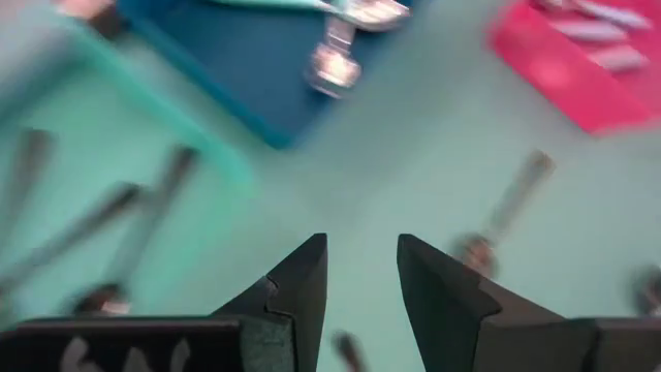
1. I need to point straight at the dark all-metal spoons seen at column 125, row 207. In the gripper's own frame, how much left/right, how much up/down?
The gripper should go 176 mm to the left and 48 mm down.
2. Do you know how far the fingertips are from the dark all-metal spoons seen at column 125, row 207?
234 mm from the fingertips.
